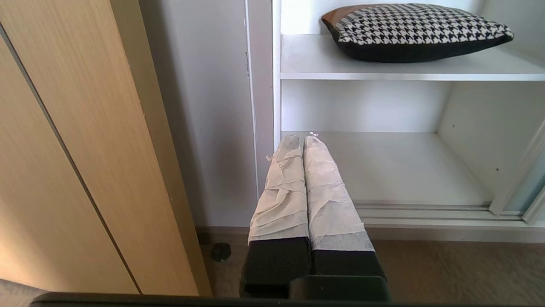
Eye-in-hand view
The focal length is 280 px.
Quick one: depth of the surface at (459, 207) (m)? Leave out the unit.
0.938
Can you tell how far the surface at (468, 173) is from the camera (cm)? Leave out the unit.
107.6
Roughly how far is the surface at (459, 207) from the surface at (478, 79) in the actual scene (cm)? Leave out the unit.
46.2
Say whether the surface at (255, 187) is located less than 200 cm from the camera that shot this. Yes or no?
Yes.
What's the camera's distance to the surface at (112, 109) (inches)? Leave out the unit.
11.0
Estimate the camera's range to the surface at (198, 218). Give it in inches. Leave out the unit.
34.2
